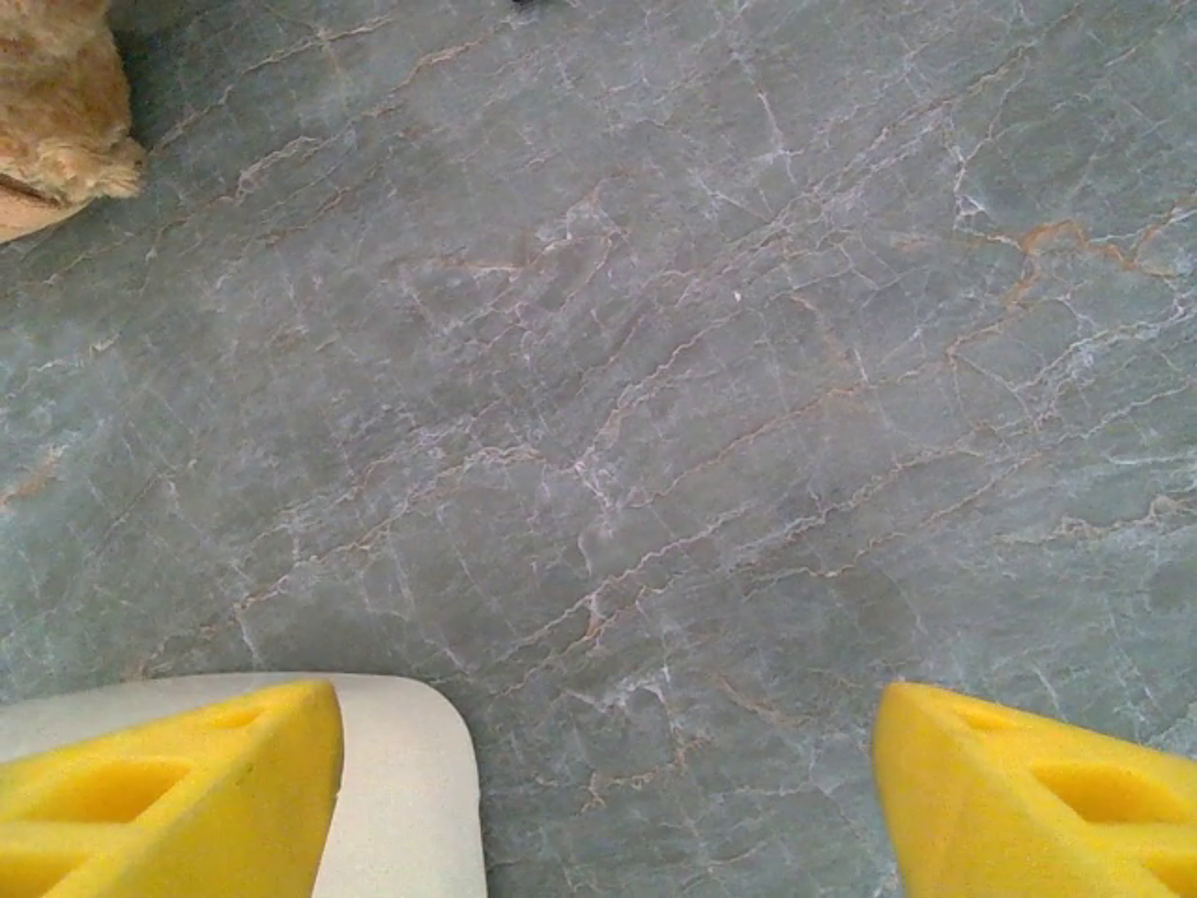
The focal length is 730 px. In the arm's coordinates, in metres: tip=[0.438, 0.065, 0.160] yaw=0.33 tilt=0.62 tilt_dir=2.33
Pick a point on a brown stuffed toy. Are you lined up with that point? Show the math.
Brown stuffed toy: at (68, 150)
Going straight down, the gripper lands at: (738, 600)
Gap right in the image ~ -0.235 m
Gap up in the image ~ 0.161 m
Image right, in the arm's axes = (cos(yaw), sin(yaw)) = (cos(0.33), sin(0.33)) = (0.946, 0.324)
Image up, in the arm's axes = (-sin(yaw), cos(yaw)) = (-0.324, 0.946)
Move = gap right * image right + gap up * image up = -0.235 * (0.946, 0.324) + 0.161 * (-0.324, 0.946) = (-0.274, 0.076) m
New position = tip + move = (0.438, 0.065) + (-0.274, 0.076) = (0.164, 0.141) m
Length of the move = sqrt((-0.274)**2 + 0.076**2) = 0.284 m
Lined up (within 0.02 m)? 0.284 >= 0.02, so no
